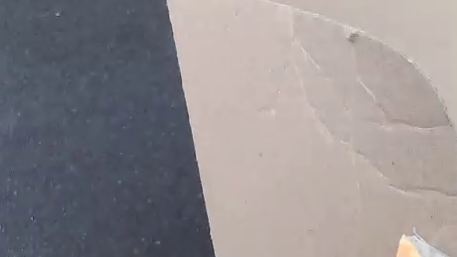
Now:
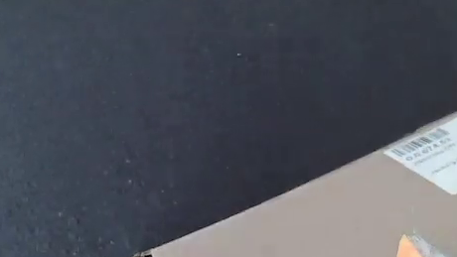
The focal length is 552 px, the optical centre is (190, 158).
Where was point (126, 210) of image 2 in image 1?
out of view
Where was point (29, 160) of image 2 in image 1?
[57, 226]
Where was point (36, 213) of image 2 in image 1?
out of view
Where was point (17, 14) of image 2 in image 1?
[58, 73]
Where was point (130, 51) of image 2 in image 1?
[169, 134]
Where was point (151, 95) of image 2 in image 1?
[186, 182]
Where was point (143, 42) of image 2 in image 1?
[182, 128]
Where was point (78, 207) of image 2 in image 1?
out of view
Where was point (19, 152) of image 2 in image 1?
[47, 216]
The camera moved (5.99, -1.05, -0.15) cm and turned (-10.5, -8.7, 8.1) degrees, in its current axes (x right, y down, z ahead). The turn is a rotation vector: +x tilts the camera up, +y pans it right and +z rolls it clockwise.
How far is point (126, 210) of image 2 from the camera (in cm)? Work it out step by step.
Same point in image 1: out of view, so can't triangulate
Depth by eye ≈ 27.3 cm
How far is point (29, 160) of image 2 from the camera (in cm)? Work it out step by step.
Same point in image 1: (57, 226)
Lens distortion: too large to triangulate
Depth by eye ≈ 27.4 cm
